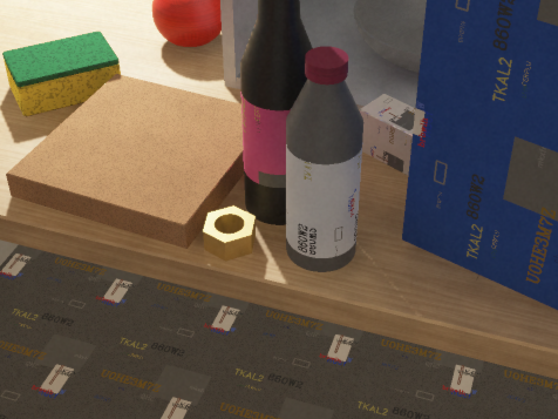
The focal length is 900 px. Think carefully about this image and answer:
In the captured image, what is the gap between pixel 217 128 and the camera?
81.3cm

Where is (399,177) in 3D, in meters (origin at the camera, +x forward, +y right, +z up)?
(0.798, 0.107, 0.028)

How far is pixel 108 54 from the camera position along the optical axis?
885 millimetres

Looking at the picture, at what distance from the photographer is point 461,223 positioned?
0.685 metres

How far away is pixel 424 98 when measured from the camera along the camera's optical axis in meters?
0.640

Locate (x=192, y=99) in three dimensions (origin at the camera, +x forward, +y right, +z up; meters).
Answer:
(0.850, -0.082, 0.104)

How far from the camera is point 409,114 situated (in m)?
0.795

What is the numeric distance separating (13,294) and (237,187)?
3.975 feet

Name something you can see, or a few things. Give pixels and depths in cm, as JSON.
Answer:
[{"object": "bottle", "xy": [272, 80], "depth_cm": 66.1}, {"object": "sponge", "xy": [60, 72], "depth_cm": 86.0}]

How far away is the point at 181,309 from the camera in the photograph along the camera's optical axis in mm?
1836

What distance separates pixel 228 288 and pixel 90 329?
113.9 centimetres

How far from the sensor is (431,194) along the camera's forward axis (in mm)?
687

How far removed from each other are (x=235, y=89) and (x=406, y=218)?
0.273 metres

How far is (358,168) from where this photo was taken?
66.0 centimetres

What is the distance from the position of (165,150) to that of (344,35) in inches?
11.12
